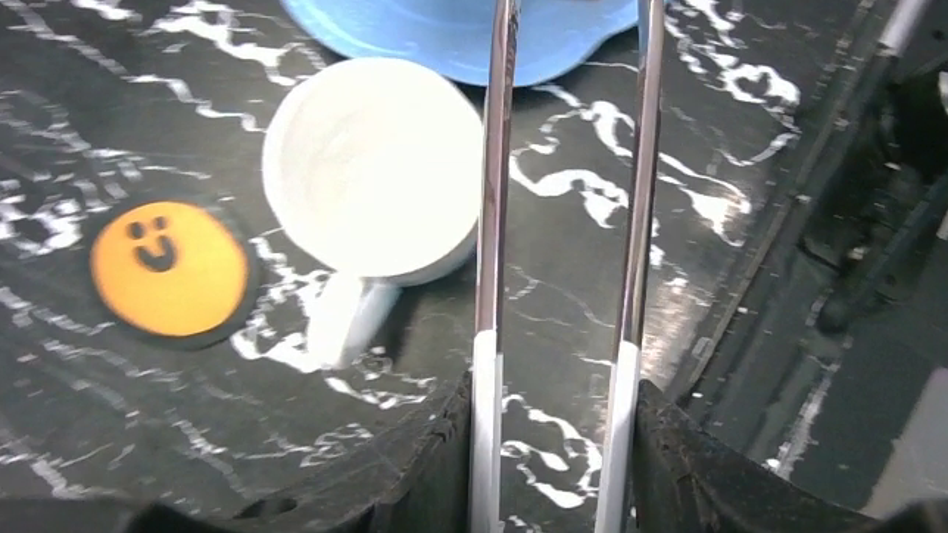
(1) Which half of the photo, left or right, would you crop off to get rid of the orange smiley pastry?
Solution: left
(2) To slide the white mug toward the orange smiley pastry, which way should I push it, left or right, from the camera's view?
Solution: left
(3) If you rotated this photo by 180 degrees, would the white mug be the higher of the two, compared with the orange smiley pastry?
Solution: no
